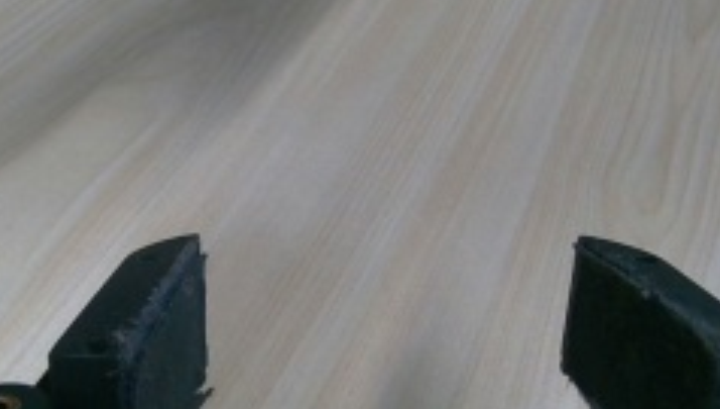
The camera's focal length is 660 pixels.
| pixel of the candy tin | Not in this picture. |
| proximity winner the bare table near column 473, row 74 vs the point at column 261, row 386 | The point at column 261, row 386. |
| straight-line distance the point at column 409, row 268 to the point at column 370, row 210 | 2.4 centimeters. |
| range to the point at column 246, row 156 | 21.4 centimeters. |
